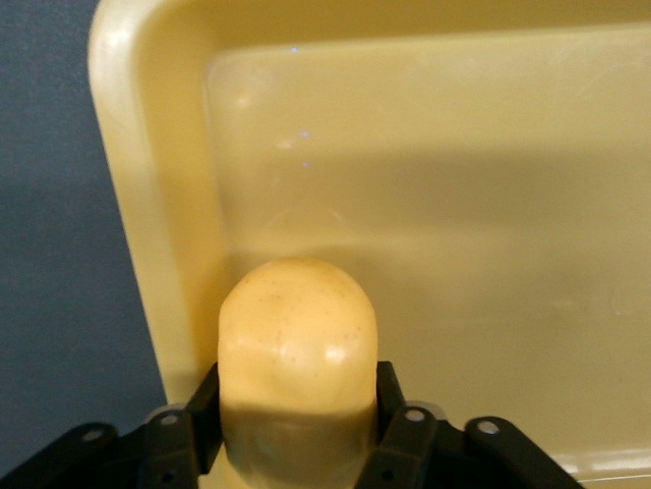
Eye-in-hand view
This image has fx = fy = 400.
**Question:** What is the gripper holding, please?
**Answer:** A smooth, rounded yellow-orange object that looks like a potato

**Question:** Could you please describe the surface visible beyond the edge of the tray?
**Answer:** It is a plain, dark blue-grey surface.

**Question:** From the camera, how far is the spot at pixel 412,280?
**Answer:** From the lens, the spot at pixel 412,280 is about 17.1 cm away.

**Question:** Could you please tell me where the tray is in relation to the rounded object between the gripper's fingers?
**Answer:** The tray is underneath the rounded object.

